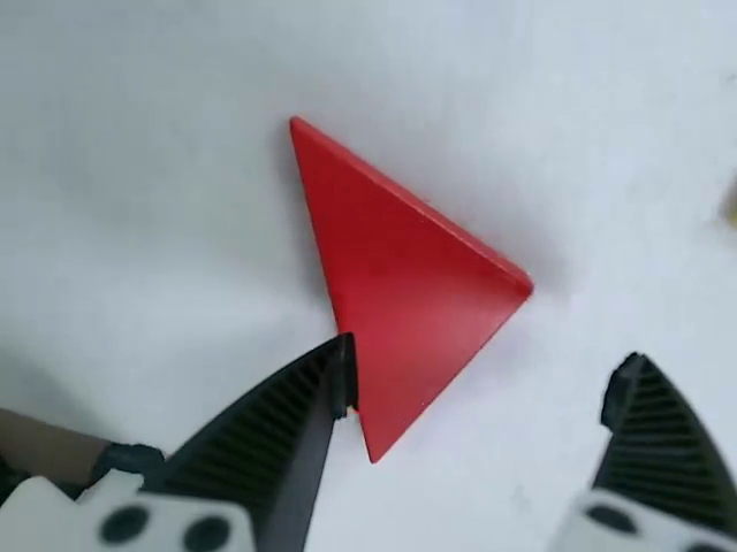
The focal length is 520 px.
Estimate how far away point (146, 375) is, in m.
0.144
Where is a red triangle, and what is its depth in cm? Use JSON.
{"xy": [420, 292], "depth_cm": 12.6}
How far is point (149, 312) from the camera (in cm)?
13.6
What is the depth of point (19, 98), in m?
0.115
